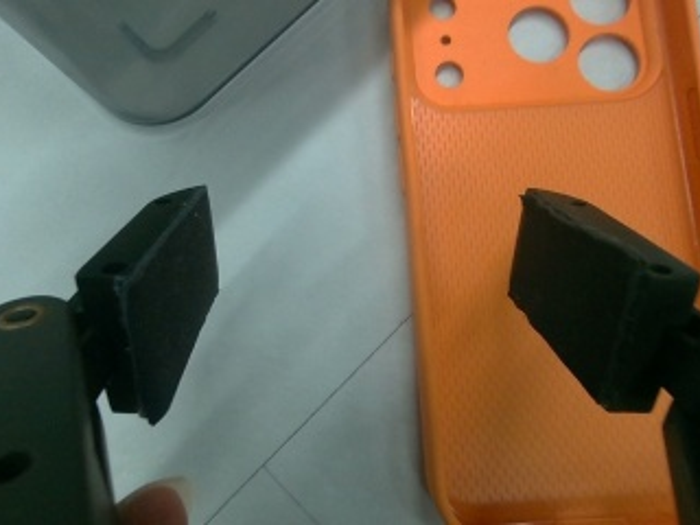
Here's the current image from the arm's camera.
Question: How far back from the lens is the grey box at (141, 55)? In cm, please. Write numbers in words.
Answer: eleven centimetres

Question: From where this photo was taken, how far away is the point at (401, 60)? In cm, please. Write numbers in words.
Answer: thirteen centimetres

Question: I need the actual distance from the case at (545, 141) to the grey box at (141, 55), not the on-screen one. In cm, please. Write numbers in words.
Answer: eleven centimetres

Question: From where this photo was taken, how far away is the case at (545, 141)? In cm, please. Write numbers in words.
Answer: thirteen centimetres

Question: Estimate how far the point at (633, 134) lies from the point at (611, 29) in the physical scene. In cm, please. Write numbers in words.
Answer: three centimetres

Question: Give me the depth of the point at (499, 331). In cm, please. Write numbers in words.
Answer: twelve centimetres

Question: The point at (633, 134) — depth? In cm, please. Write numbers in words.
Answer: thirteen centimetres

